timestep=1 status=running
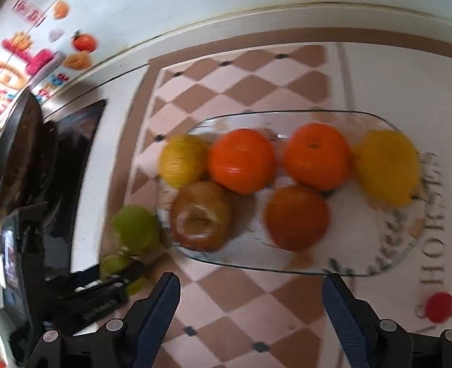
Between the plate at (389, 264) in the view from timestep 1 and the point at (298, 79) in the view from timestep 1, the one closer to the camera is the plate at (389, 264) in the view from timestep 1.
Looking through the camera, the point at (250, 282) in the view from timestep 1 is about 23 centimeters away.
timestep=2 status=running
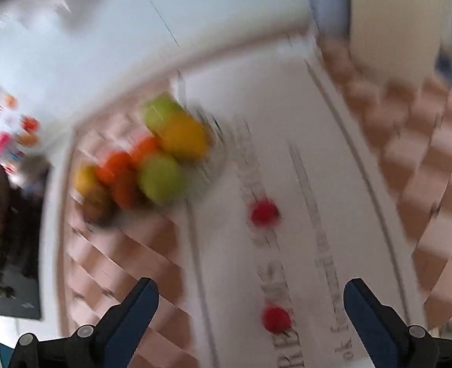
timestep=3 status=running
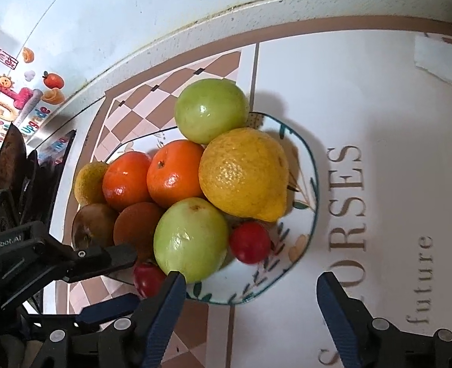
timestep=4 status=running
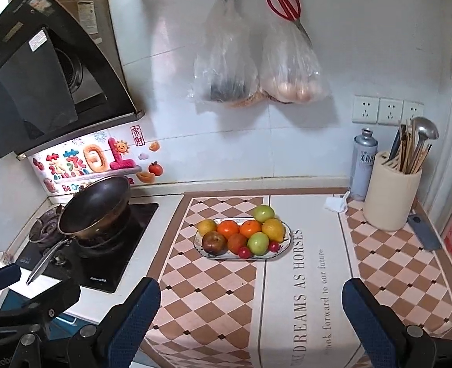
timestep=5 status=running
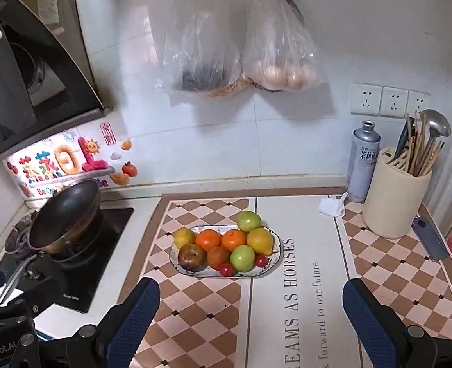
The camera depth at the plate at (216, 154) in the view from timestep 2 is 32 centimeters.
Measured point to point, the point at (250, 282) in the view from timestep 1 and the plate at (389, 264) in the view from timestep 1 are 14 centimeters apart.
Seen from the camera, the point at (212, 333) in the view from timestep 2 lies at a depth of 24 centimeters.
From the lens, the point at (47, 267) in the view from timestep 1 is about 37 centimeters away.
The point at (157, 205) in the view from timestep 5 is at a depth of 79 centimeters.
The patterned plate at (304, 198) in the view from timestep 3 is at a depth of 16 centimeters.
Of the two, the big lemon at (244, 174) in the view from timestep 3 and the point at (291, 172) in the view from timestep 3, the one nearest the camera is the big lemon at (244, 174) in the view from timestep 3.
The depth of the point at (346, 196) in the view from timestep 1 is 21 centimeters.
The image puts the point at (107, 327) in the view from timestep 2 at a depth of 7 centimeters.
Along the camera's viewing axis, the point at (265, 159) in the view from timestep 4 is 82 centimeters out.
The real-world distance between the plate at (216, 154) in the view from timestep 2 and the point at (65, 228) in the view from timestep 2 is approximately 35 centimeters.
